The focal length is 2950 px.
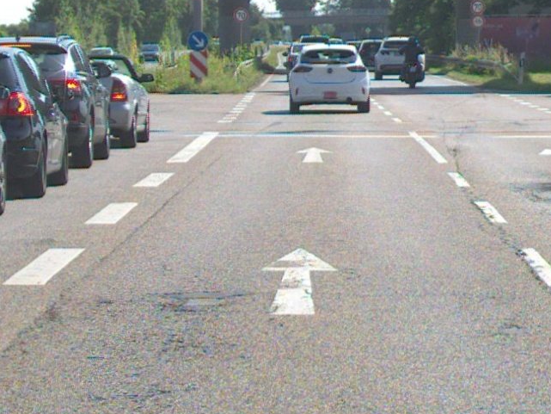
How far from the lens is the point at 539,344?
47.7ft

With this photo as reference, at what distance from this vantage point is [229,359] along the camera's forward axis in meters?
13.9

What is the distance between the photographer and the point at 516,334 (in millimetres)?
15002

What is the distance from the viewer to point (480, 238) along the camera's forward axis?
71.6 feet

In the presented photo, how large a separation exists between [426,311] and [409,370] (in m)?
2.96

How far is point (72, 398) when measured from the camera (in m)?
12.5

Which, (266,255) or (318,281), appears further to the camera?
(266,255)

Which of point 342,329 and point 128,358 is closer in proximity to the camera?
point 128,358

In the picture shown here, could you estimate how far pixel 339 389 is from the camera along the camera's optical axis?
12669 mm

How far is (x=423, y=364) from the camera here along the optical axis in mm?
13623

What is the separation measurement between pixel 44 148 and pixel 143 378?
589 inches

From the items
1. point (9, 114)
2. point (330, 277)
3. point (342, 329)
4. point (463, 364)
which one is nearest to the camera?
point (463, 364)

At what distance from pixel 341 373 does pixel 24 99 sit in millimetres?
14919

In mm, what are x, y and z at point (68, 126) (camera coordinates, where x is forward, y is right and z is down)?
(28292, -1985, -762)

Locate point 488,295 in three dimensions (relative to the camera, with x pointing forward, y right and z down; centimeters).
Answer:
(1727, 125, 52)

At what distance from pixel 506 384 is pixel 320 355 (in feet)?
4.53

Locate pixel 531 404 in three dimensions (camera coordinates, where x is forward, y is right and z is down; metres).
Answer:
(12.14, 1.05, 0.81)

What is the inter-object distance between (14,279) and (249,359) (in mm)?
4622

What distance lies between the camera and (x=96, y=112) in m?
34.2

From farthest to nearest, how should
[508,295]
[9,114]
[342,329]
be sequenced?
[9,114] → [508,295] → [342,329]

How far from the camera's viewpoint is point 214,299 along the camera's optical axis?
55.7 ft

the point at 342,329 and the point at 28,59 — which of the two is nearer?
the point at 342,329

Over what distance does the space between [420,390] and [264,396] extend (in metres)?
0.68
